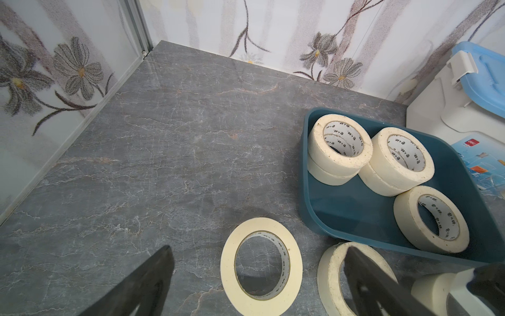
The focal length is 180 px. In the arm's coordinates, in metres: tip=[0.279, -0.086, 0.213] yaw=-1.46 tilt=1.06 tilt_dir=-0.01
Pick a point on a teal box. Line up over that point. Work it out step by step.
Teal box: pixel (355, 216)
Where the gripper would land: (231, 269)
Error right in the picture ≈ 0.234 m
Error up in the picture ≈ 0.084 m
Picture right, in the arm's axes = (cos(yaw), sin(yaw)) = (cos(-1.46), sin(-1.46)) = (0.111, -0.994)
Picture up, in the arm's axes = (-sin(yaw), cos(yaw)) = (0.994, 0.111)
Move = error right × picture right + error up × picture up = 0.234 × (0.111, -0.994) + 0.084 × (0.994, 0.111) = (0.109, -0.223) m
Target = tip + move = (0.279, -0.086) + (0.109, -0.223) = (0.388, -0.309) m
Distance to move = √(0.109² + (-0.223)²) = 0.248 m
Already lined up (within 0.02 m)? 0.248 ≥ 0.02, so no
